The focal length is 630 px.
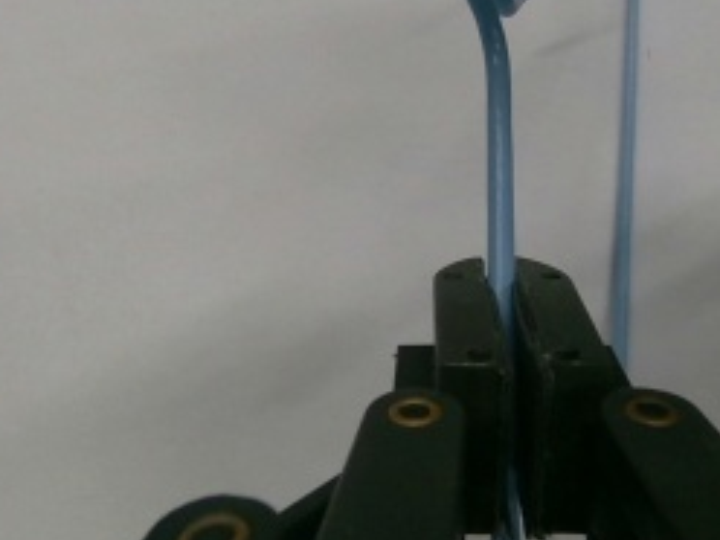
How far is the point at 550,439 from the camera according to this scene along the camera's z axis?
2.84 inches

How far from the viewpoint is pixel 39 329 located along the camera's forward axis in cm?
16.6

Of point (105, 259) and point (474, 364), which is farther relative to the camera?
point (105, 259)

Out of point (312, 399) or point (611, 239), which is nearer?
point (312, 399)

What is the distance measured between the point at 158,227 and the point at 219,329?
1.46 inches

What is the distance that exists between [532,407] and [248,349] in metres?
0.103

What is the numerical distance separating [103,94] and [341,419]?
0.129m

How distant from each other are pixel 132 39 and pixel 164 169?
5.9cm

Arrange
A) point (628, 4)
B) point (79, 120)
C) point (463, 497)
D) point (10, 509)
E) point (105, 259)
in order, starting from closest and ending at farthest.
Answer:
1. point (463, 497)
2. point (10, 509)
3. point (105, 259)
4. point (79, 120)
5. point (628, 4)

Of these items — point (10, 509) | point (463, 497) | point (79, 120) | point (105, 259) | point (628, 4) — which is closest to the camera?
point (463, 497)

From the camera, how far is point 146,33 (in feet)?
0.733

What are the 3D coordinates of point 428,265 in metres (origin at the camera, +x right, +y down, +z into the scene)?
(0.020, -0.001, 0.181)

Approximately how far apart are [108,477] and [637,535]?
0.125 meters

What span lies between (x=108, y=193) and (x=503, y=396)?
0.148m

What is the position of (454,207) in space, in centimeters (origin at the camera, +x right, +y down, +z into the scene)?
(2.9, -1.9, 19.2)

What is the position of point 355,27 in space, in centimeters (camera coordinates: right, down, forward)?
(-0.1, -8.8, 23.1)

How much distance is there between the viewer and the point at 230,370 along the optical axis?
163 mm

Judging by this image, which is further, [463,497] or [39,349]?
[39,349]

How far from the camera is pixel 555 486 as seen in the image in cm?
7.3

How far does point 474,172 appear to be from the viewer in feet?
0.654

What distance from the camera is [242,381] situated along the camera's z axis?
0.529ft

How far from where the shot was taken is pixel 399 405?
0.238ft

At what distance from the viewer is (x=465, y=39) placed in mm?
232
